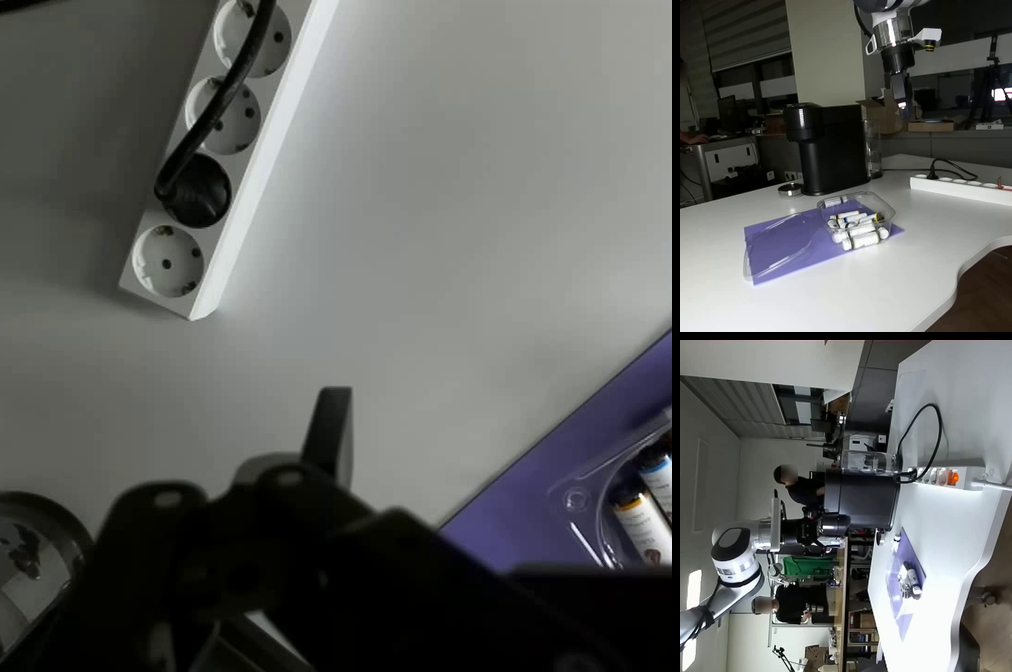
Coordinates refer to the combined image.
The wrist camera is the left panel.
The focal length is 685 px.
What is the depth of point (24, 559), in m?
0.417
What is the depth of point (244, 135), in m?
0.367
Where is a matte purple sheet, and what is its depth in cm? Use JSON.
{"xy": [520, 523], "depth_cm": 43.4}
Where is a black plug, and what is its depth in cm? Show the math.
Location: (198, 190)
Endpoints: (178, 221), (224, 167)
Size in the image = √((224 - 178)² + (221 - 167)²) = 71 px
Real size ≈ 3.8 cm
Depth = focal length × real size / size in the image = 685 × 3.8 / 71 = 36.7 cm
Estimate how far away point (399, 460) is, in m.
0.433
